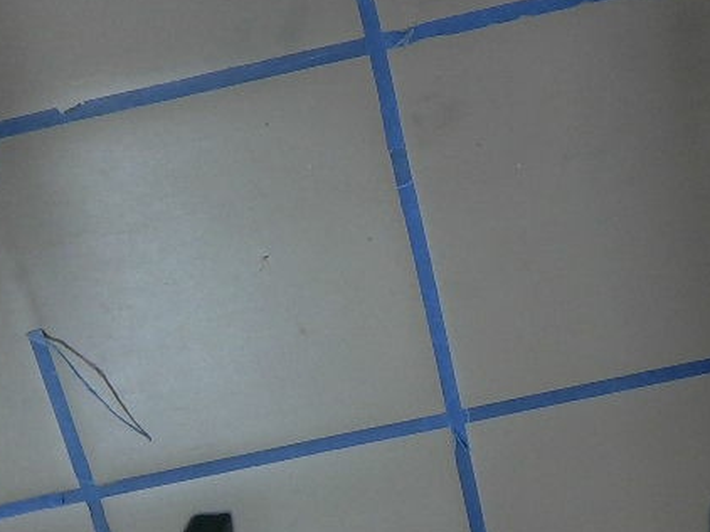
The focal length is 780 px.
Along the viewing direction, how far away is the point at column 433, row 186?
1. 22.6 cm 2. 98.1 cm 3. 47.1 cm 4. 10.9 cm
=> 3
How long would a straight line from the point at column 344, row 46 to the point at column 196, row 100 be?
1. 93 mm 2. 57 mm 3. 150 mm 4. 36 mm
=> 1
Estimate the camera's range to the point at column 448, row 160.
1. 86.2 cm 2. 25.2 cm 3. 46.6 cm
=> 3
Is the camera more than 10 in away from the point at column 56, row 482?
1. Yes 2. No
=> 1
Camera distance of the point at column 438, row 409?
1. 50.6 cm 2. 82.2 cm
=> 1
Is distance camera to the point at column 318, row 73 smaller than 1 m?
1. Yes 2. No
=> 1
